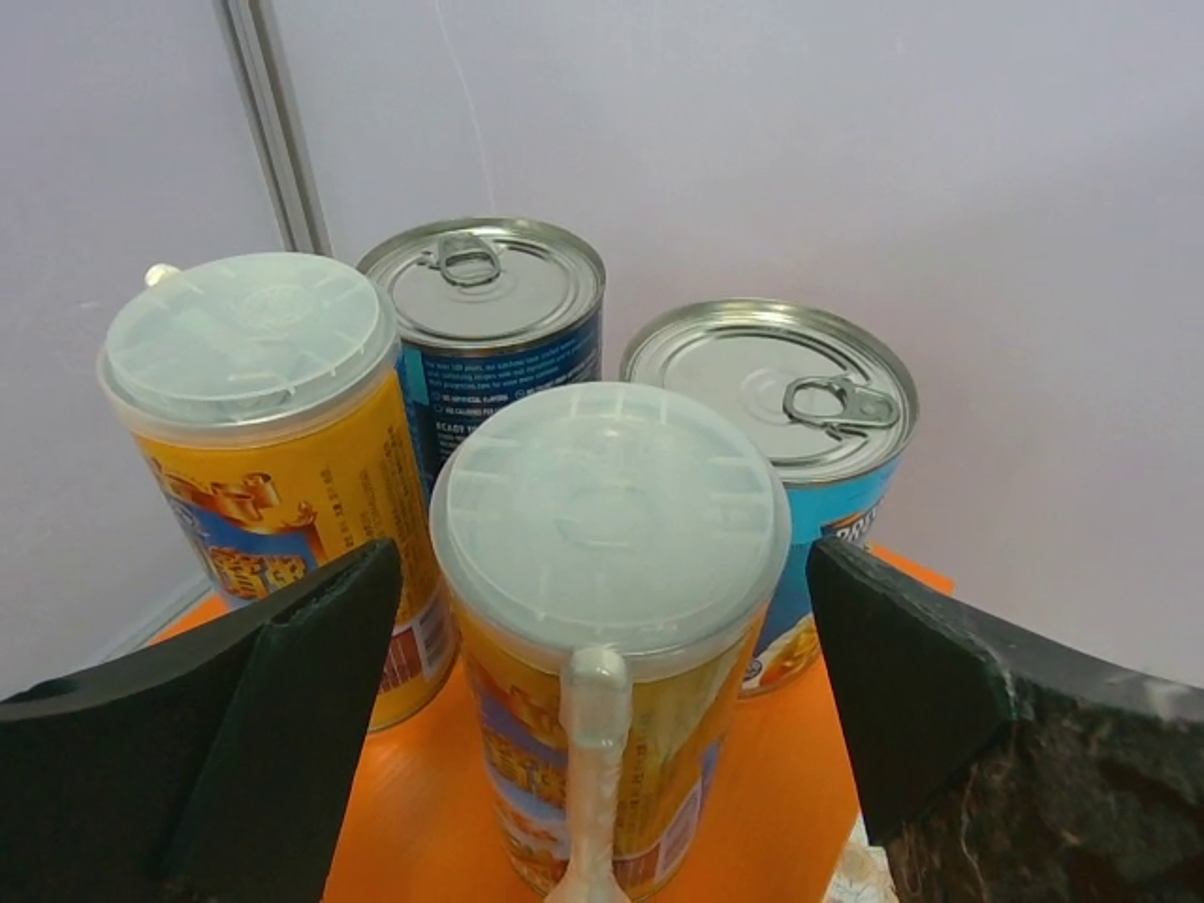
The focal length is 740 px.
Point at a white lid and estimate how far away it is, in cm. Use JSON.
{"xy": [608, 516], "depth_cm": 12.5}
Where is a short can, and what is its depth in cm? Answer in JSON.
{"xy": [800, 377], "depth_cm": 21.4}
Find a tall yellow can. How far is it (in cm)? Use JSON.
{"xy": [249, 377], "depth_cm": 15.2}
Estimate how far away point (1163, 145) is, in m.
0.322
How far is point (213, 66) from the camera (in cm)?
56.0
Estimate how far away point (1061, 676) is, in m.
0.077
